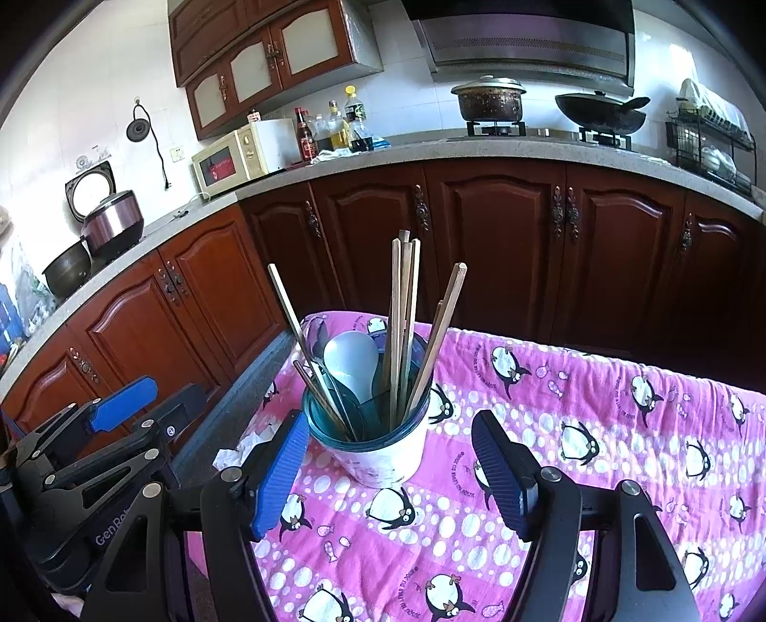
Give me the range from the camera to the white utensil holder @ (383, 454). Don't guess: give none if it isn't shown.
The white utensil holder @ (383, 454) sits about 8.9 in away.
Is a pink penguin-print cloth visible? True or false?
true
the depth at the wooden chopsticks @ (401, 325)? Don't guess: give none if it isn't shown.
9.9 in or so.
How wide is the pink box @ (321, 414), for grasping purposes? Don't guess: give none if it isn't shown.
none
I'm about to grab the pale rice paddle @ (350, 363). How wide is it? Don't guess: give none if it isn't shown.
Probably around 2.1 in.
